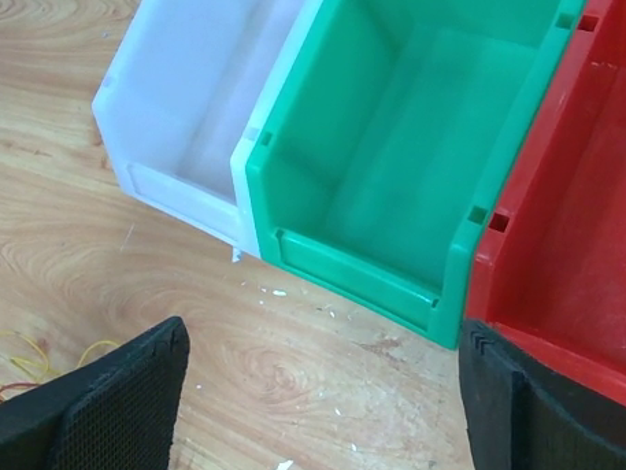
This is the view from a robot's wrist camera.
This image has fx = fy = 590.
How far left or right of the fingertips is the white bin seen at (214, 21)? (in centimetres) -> Left: 8 centimetres
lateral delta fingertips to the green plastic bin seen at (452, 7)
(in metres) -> Right: 0.06 metres
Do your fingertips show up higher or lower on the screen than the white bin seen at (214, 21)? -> Lower
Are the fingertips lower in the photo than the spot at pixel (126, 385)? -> No
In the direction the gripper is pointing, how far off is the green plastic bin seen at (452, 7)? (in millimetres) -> Approx. 230 millimetres
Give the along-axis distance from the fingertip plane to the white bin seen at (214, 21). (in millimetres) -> Approx. 282 millimetres
